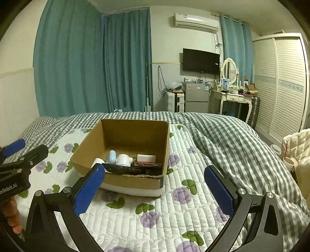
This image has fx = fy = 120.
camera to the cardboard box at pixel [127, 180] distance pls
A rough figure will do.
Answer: The camera is 21 cm from the cardboard box at pixel [127, 180].
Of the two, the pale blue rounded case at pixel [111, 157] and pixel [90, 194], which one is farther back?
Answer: The pale blue rounded case at pixel [111, 157] is further away.
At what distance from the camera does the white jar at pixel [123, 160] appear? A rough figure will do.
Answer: 32 cm, roughly.
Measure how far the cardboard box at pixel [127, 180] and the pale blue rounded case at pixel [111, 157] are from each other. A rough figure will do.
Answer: roughly 13 cm
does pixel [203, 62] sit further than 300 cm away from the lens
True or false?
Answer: False
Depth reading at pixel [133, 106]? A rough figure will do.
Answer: The camera is 232 cm from pixel [133, 106].
